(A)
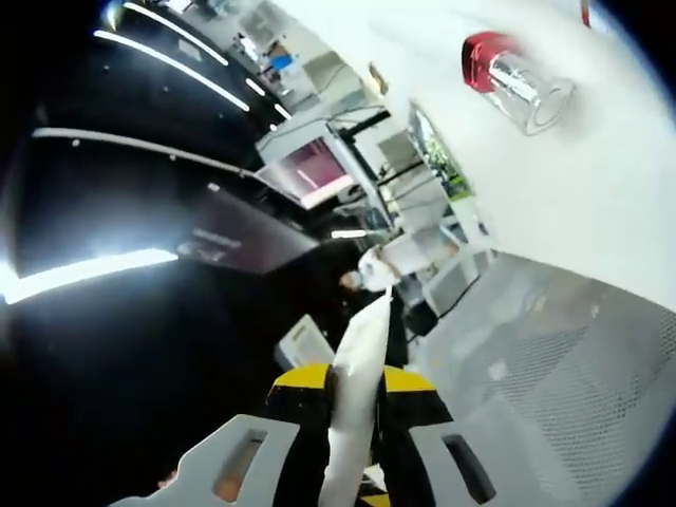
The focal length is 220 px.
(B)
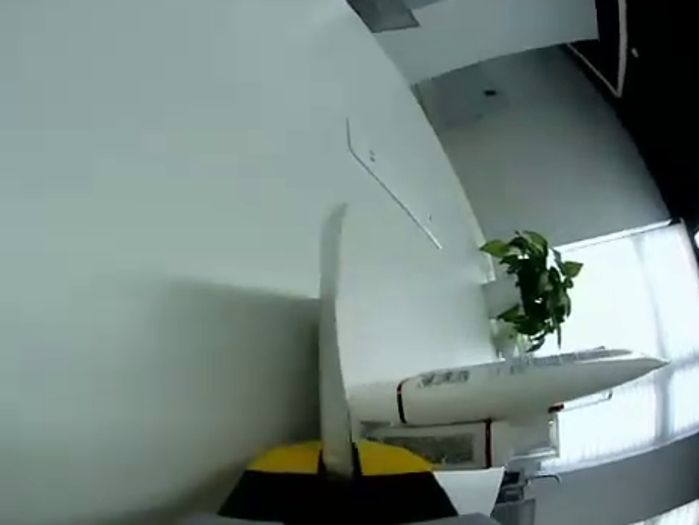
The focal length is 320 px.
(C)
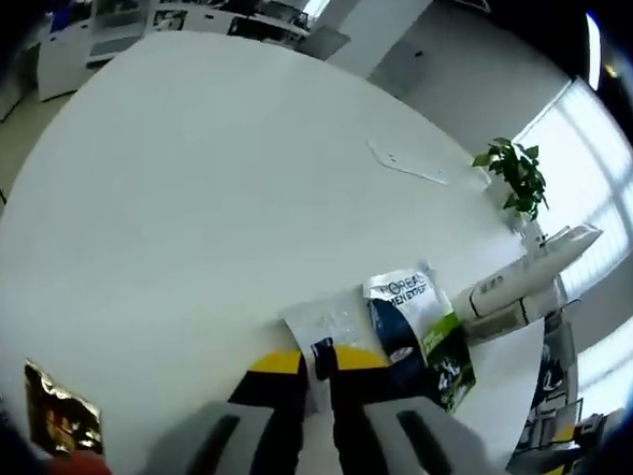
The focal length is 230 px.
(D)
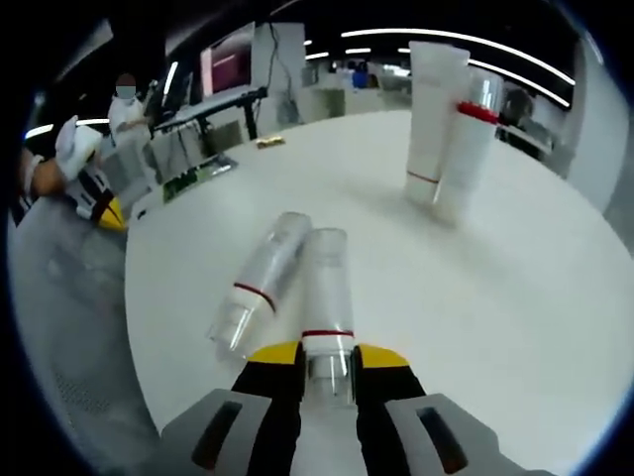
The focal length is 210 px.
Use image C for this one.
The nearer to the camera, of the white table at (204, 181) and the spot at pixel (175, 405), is the spot at pixel (175, 405).
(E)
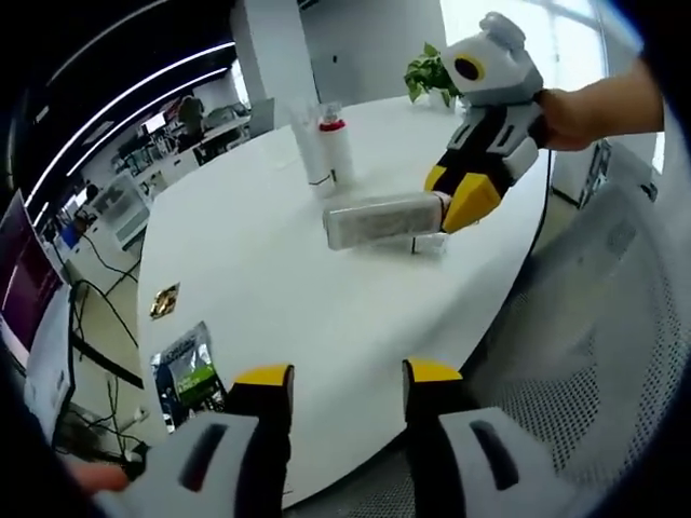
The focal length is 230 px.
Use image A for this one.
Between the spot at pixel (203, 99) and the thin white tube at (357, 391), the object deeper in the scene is the spot at pixel (203, 99).
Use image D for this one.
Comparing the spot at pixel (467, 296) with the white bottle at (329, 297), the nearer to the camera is the white bottle at (329, 297).
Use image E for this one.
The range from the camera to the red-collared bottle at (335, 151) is 36.2 cm.
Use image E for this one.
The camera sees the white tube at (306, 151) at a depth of 34.0 cm.
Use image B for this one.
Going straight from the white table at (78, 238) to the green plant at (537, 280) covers 99.6 cm.
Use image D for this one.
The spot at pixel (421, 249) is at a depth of 18.0 cm.
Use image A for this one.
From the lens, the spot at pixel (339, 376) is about 9.5 cm away.
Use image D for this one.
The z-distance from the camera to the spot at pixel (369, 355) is 9.0 cm.
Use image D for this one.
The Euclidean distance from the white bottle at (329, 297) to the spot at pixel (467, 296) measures 11.5 cm.
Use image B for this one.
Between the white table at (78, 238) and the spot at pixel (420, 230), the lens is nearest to the white table at (78, 238).
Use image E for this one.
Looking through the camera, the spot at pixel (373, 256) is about 29.2 cm away.
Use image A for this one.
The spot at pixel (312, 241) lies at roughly 96.9 cm from the camera.
